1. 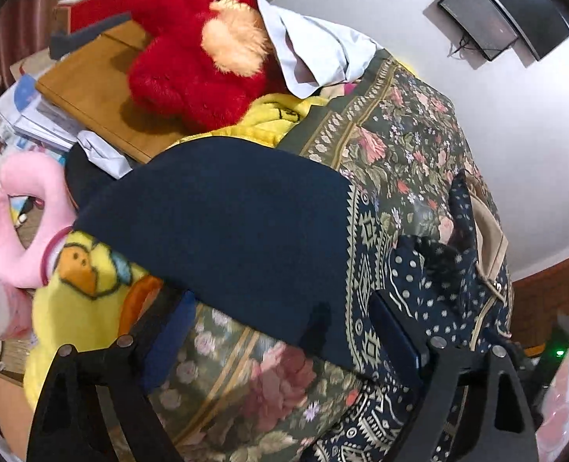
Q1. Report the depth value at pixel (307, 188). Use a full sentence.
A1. The distance between the camera and pixel (307, 188) comes out to 17.5 centimetres.

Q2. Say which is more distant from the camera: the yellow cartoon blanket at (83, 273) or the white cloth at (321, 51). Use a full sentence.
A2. Between the yellow cartoon blanket at (83, 273) and the white cloth at (321, 51), the greater distance from the camera belongs to the white cloth.

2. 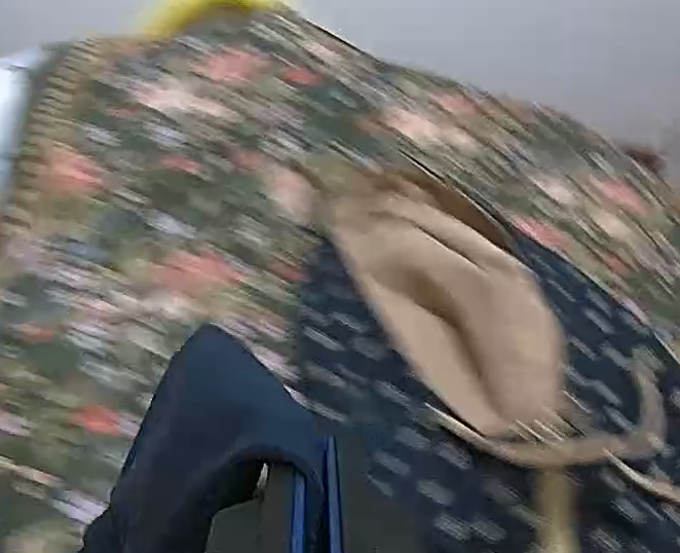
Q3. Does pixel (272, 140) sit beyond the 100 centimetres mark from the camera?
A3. nope

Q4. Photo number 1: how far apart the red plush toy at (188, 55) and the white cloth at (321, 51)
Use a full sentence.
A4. The vector from the red plush toy at (188, 55) to the white cloth at (321, 51) has a length of 24.8 centimetres.

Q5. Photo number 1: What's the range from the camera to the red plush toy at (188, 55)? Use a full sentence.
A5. By my estimate, the red plush toy at (188, 55) is 19.4 centimetres from the camera.

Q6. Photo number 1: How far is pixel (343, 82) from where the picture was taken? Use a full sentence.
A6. The image puts pixel (343, 82) at a depth of 39.5 centimetres.

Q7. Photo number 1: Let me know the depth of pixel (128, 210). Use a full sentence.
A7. Pixel (128, 210) sits 11.9 centimetres from the camera.

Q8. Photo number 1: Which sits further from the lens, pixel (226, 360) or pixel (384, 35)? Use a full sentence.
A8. In terms of distance to the camera, between pixel (384, 35) and pixel (226, 360) the larger belongs to pixel (384, 35).

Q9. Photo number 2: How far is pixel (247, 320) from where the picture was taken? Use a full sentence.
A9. The camera is separated from pixel (247, 320) by 41.7 centimetres.

